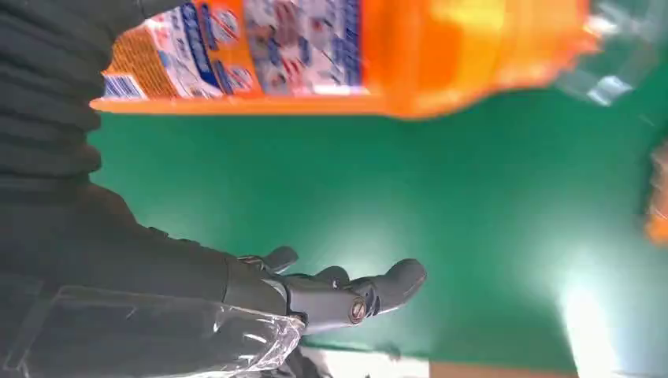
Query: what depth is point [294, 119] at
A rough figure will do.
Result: ~25 cm
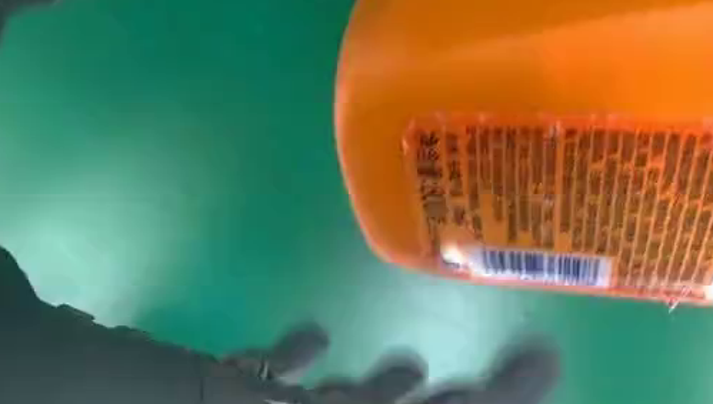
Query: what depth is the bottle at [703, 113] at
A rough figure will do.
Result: ~11 cm
